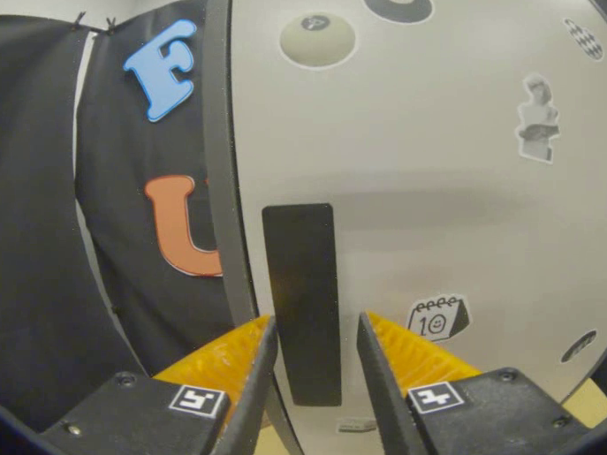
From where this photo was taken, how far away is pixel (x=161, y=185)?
76.5 cm or so.
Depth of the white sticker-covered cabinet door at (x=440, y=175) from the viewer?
I'd estimate 13.7 cm.
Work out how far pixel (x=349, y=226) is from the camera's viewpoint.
14.7 cm, roughly.
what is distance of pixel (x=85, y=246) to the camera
Somewhere near 76.2 cm.
